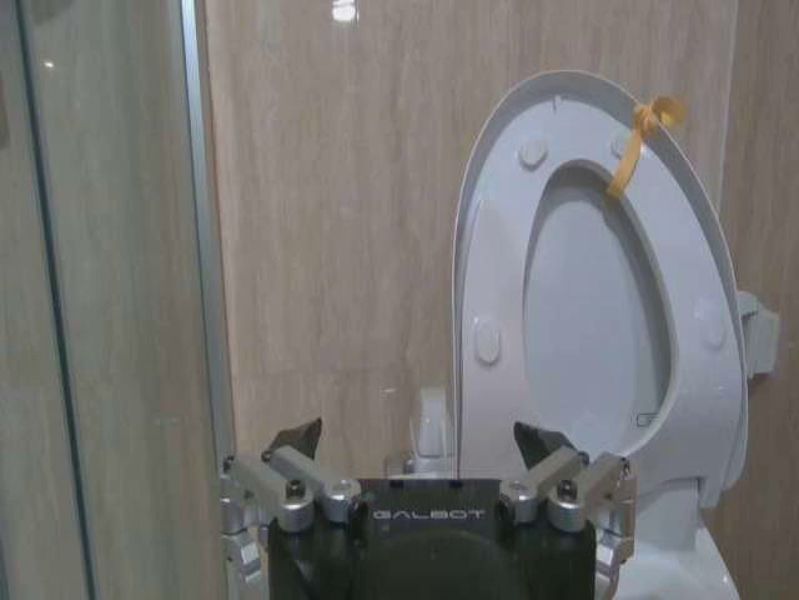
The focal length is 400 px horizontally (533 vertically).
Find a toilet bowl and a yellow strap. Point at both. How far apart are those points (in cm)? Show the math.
Toilet bowl: pixel (597, 331), depth ≈ 58.3 cm
Yellow strap: pixel (667, 111), depth ≈ 55.5 cm
Offset across the image ≈ 24.8 cm
Depth offset = 58.3 − 55.5 = 2.8 cm
Straight-line distance = √(offset across the image² + depth offset²) = √(24.8² + 2.8²) = 25.0 cm
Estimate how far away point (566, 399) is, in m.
0.57
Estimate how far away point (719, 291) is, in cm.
52.7
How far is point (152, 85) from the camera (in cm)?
63.9
